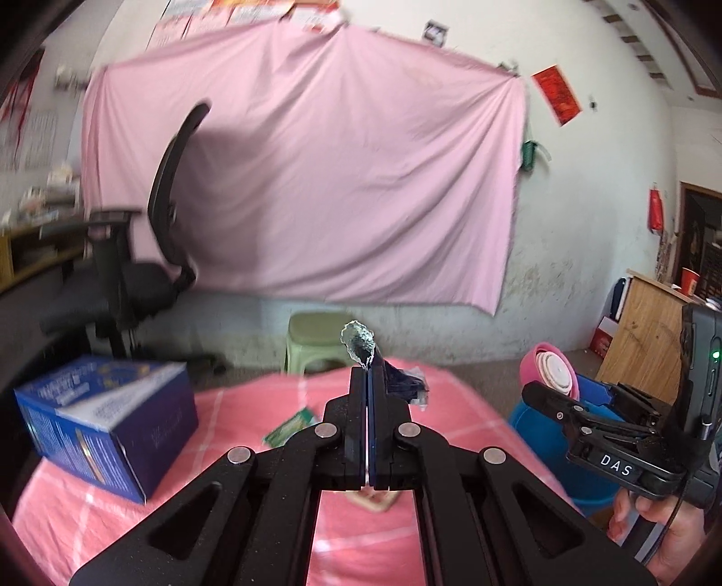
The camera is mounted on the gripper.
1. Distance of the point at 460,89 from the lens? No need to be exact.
Around 32 inches.
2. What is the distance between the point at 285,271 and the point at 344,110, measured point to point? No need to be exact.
Around 24 inches.
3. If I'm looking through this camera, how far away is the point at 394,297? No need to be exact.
Around 42 inches.
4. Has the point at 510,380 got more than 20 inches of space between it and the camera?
Yes.
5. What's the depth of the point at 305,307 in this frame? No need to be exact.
Around 41 inches.
